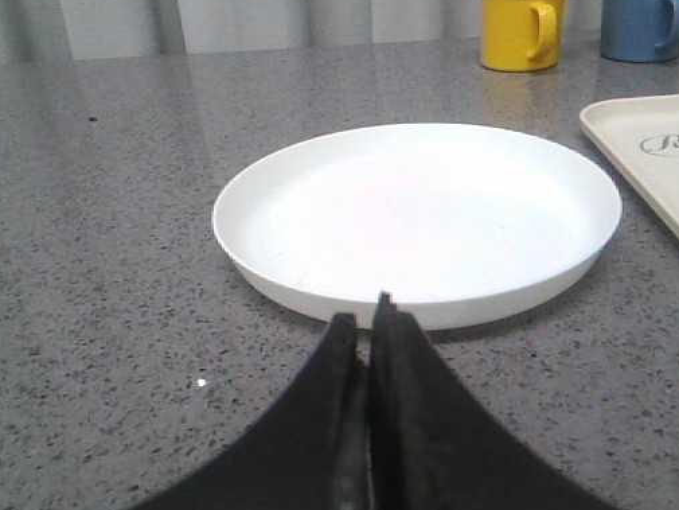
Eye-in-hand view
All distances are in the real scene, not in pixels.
point-to-point distance the spot at pixel (265, 26)–the spot at pixel (331, 337)	24.7 in
point-to-point distance the spot at pixel (82, 380)–the spot at pixel (343, 302)	3.7 in
point-to-point distance the spot at pixel (201, 310)–the spot at pixel (601, 446)	6.2 in
range to the spot at pixel (331, 337)	4.4 in
